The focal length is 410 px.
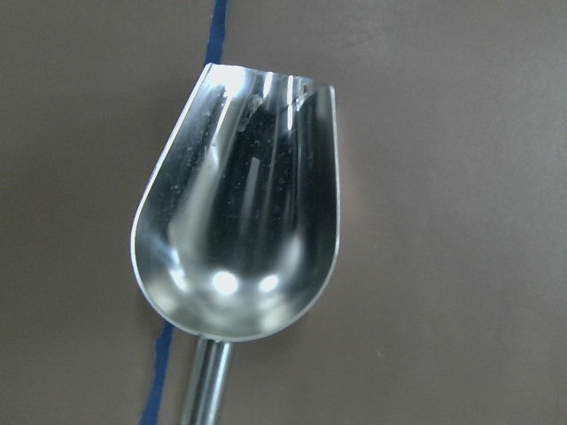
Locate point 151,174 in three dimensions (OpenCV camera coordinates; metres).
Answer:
(-0.078, -0.021, 0.240)

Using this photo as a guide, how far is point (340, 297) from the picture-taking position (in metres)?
0.23

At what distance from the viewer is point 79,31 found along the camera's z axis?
0.25 meters

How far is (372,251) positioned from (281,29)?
14.2 centimetres

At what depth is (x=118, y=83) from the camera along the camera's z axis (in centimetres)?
24.4

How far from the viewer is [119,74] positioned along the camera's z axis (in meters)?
0.24

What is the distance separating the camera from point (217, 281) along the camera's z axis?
9.02 inches

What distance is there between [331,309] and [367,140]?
0.329 feet

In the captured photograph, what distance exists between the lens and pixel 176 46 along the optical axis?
244 millimetres

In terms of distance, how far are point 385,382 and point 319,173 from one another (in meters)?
0.12

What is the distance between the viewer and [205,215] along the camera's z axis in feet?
0.76

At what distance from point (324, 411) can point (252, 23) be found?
229 mm

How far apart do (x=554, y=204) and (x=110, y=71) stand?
0.893 ft

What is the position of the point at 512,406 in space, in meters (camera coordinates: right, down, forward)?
(0.129, 0.111, 0.230)

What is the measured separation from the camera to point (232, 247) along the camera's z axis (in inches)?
9.09

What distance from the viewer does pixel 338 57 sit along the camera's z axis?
9.56 inches

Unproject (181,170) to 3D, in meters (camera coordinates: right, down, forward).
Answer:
(-0.059, -0.023, 0.234)

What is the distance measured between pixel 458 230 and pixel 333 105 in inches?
4.03
